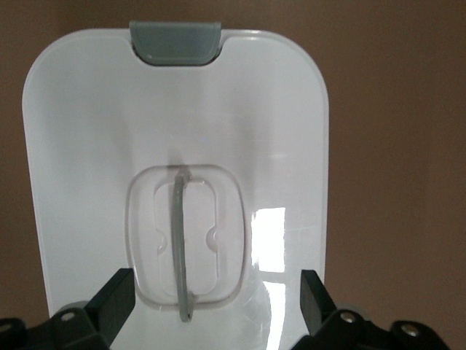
Which is the closer one to the gripper tips, the lid at (182, 174) or the grey clip at (161, 43)?
(a) the lid
(b) the grey clip
-> a
